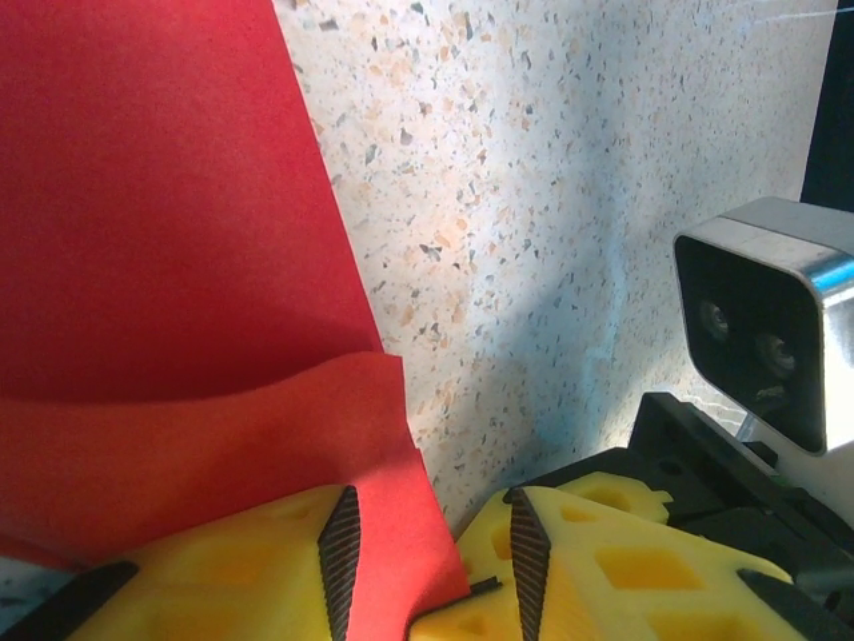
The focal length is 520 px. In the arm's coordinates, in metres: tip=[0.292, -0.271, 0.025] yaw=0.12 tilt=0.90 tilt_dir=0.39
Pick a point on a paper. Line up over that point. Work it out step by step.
Paper: at (162, 241)
Spot straight below the gripper: (393, 489)
Gap right in the image ≈ -0.035 m
Gap up in the image ≈ 0.051 m
Image right, in the arm's axes = (cos(yaw), sin(yaw)) = (cos(0.12), sin(0.12)) = (0.993, 0.120)
Image up, in the arm's axes = (-sin(yaw), cos(yaw)) = (-0.120, 0.993)
Move = gap right × image right + gap up × image up = -0.035 × (0.993, 0.120) + 0.051 × (-0.120, 0.993) = (-0.041, 0.046) m
Goal = tip + move = (0.292, -0.271) + (-0.041, 0.046) = (0.251, -0.225) m
Distance to move = √((-0.041)² + 0.046²) = 0.062 m
Lined up before moving (within 0.02 m)? 0.062 ≥ 0.02, so no
